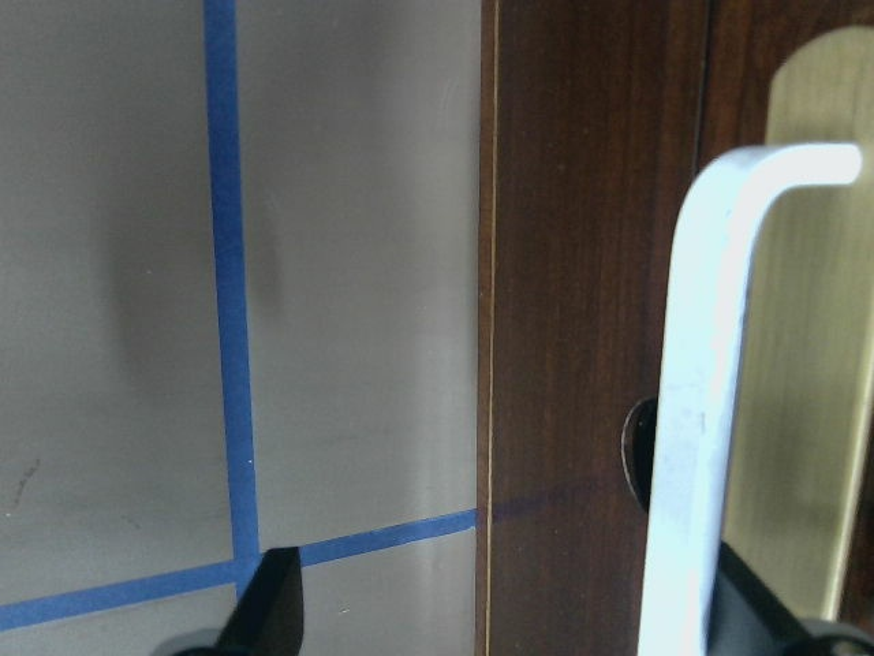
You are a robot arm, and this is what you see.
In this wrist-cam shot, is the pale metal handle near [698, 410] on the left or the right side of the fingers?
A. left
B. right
B

